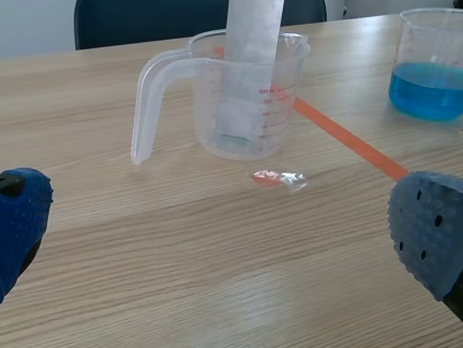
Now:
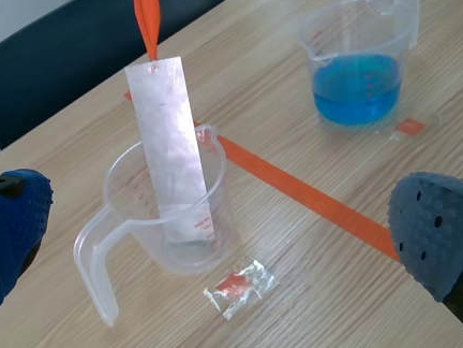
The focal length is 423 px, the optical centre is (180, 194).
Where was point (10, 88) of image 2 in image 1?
[110, 11]
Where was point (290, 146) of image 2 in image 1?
[353, 115]
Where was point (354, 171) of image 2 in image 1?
[409, 144]
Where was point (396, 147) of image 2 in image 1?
[454, 141]
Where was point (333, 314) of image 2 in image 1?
[358, 221]
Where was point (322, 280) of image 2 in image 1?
[354, 198]
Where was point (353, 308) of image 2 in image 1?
[378, 223]
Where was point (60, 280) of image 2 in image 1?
[101, 133]
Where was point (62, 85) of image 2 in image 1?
[155, 31]
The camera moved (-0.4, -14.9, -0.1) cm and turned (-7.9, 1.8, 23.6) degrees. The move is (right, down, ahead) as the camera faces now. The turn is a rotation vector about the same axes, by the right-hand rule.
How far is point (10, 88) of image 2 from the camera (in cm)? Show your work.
In image 1: (110, 11)
Lens distortion: small
With the camera's turn undone = (110, 11) rotated by (7.9, -1.8, -23.6) degrees = (6, -12)
Shift in y = -12 - 88 = -100 px
Pixels from centre = -12 - 194 = -206 px
Depth = (focal length * move down - pixels from centre * move ahead) / shift = (423 * (-14.9) - (-206) * (-0.1)) / (-100) = (-6302.7 - 20.6) / (-100) = -6323.3 / (-100) = 63.2 cm
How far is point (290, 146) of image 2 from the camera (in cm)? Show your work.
In image 1: (353, 115)
Lens distortion: small
With the camera's turn undone = (353, 115) rotated by (7.9, -1.8, -23.6) degrees = (286, -8)
Shift in y = -8 - 146 = -154 px
Pixels from centre = -8 - 194 = -202 px
Depth = (focal length * move down - pixels from centre * move ahead) / shift = (423 * (-14.9) - (-202) * (-0.1)) / (-154) = (-6302.7 - 20.2) / (-154) = -6322.9 / (-154) = 41.1 cm
